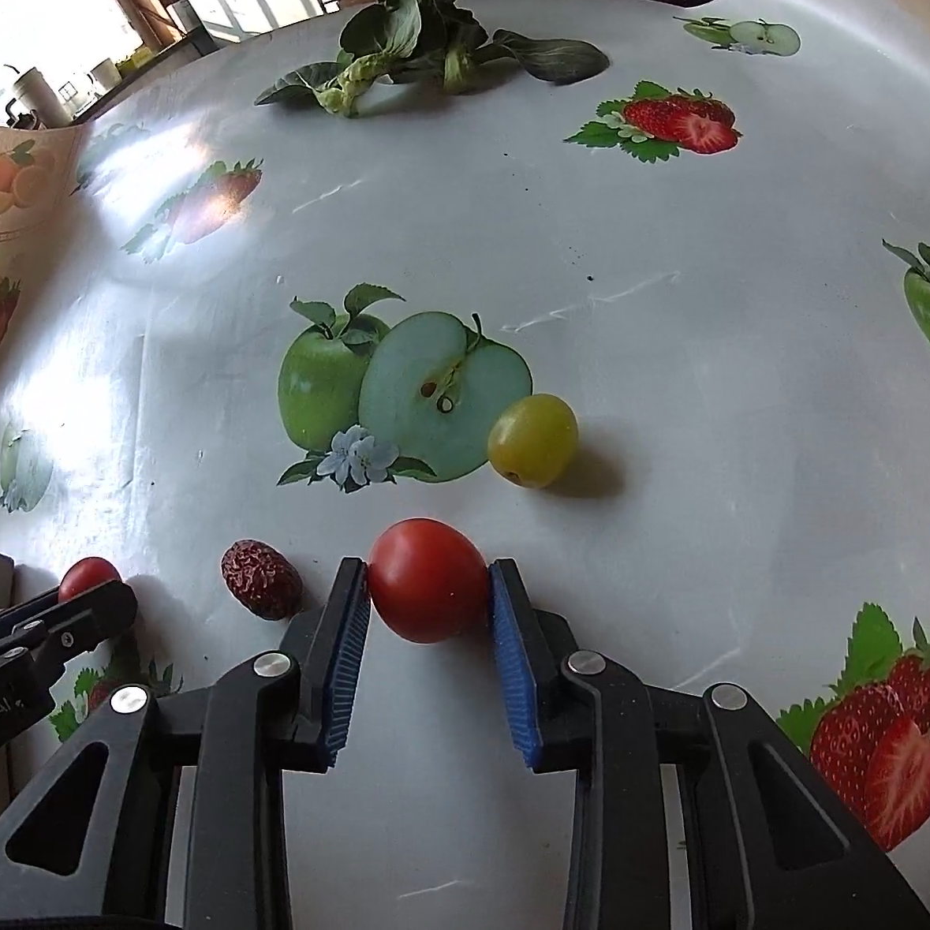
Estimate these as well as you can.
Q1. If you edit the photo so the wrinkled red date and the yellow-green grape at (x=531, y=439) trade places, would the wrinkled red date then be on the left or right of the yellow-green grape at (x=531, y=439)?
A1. Right.

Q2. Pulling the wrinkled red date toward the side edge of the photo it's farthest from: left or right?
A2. Right.

